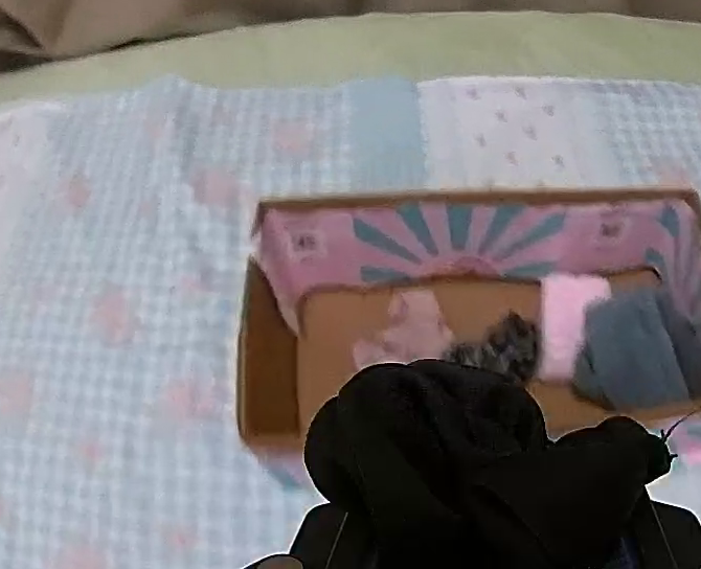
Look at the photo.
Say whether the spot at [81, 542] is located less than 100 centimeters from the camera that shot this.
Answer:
yes
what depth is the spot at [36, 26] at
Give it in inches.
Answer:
Around 27.5 inches.
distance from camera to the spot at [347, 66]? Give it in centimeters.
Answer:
Close to 67.5 centimeters.
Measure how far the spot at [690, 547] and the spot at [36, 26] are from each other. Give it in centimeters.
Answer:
Around 84.8 centimeters.
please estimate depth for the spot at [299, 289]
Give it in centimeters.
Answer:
It's roughly 50.1 centimeters from the lens.
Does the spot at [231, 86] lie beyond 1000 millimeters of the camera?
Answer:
no
